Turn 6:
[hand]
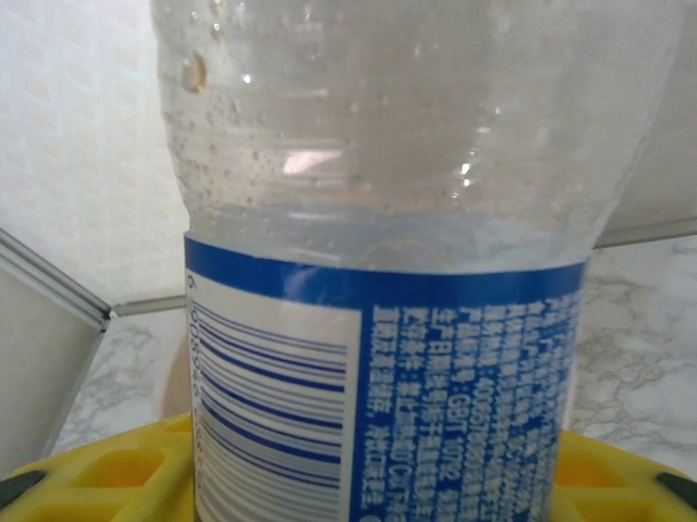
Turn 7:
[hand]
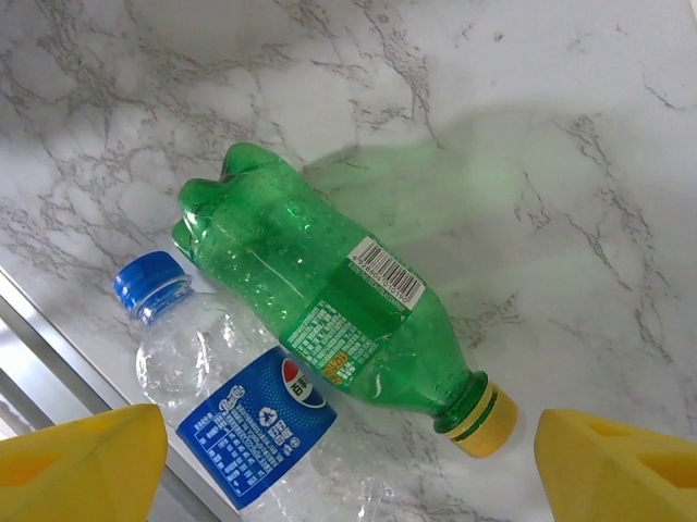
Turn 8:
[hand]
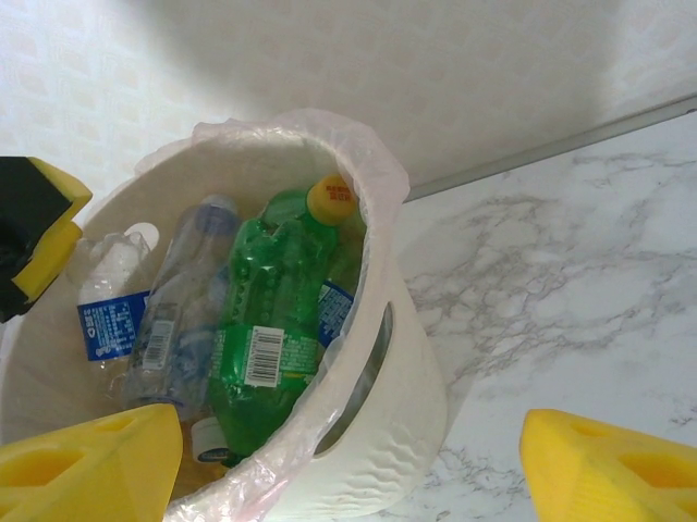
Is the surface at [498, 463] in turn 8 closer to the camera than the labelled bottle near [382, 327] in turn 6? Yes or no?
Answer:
No
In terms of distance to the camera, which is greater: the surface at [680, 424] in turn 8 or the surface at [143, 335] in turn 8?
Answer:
The surface at [680, 424] in turn 8
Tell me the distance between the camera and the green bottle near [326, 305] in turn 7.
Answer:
15.8 cm
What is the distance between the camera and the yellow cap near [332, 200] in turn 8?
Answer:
27.9 cm
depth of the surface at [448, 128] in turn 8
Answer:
56.5 cm
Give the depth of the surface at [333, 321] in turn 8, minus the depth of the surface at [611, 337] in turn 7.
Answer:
8.2 cm
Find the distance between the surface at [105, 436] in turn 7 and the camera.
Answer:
7.5 cm
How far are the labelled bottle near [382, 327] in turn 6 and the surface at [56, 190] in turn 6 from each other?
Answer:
73.1 cm
